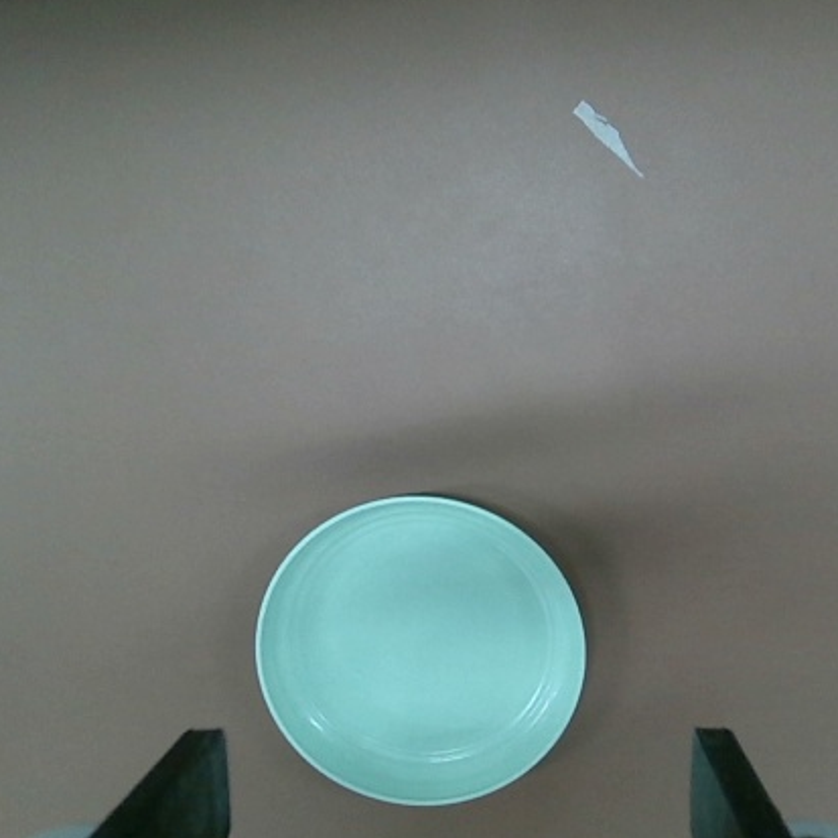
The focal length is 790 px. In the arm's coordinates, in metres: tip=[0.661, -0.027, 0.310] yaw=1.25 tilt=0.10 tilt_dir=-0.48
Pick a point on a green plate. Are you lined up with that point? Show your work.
Green plate: at (421, 644)
Going straight down, the gripper lands at: (502, 452)
Offset right in the picture ≈ -0.053 m
Offset up in the picture ≈ -0.119 m
Picture right, in the arm's axes = (cos(yaw), sin(yaw)) = (cos(1.25), sin(1.25)) = (0.315, 0.949)
Picture up, in the arm's axes = (-sin(yaw), cos(yaw)) = (-0.949, 0.315)
Move = offset right × picture right + offset up × picture up = -0.053 × (0.315, 0.949) + (-0.119) × (-0.949, 0.315) = (0.096, -0.088) m
Target = tip + move = (0.661, -0.027) + (0.096, -0.088) = (0.757, -0.115) m
Distance to move = √(0.096² + (-0.088)²) = 0.130 m
Lined up (within 0.02 m)? 0.130 ≥ 0.02, so no
